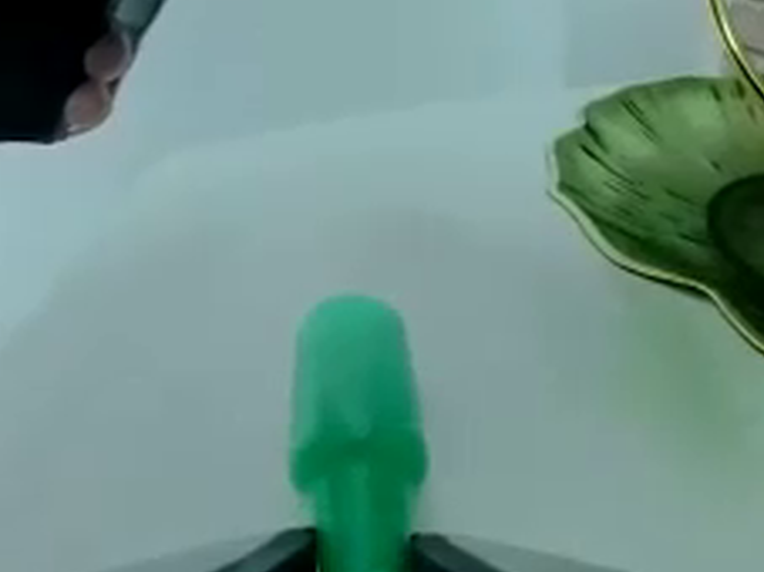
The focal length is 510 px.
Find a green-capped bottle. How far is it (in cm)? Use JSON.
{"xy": [355, 415], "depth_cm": 12.4}
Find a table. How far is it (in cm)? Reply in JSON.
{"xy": [139, 311], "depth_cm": 23.8}
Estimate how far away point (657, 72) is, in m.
0.524
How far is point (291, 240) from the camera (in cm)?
26.9
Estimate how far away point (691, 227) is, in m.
0.188
